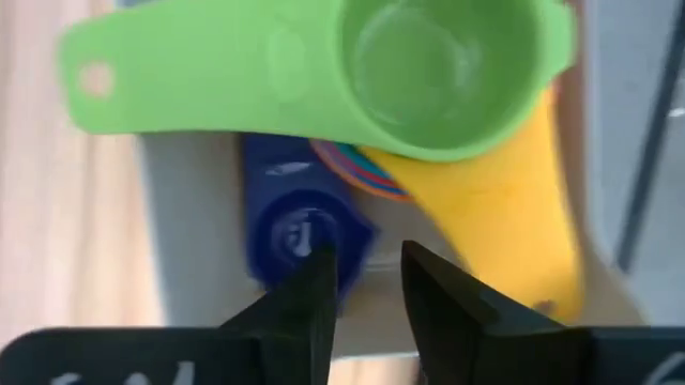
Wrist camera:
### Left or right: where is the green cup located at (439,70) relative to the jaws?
Right

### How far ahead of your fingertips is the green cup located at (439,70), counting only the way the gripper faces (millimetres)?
About 27 mm

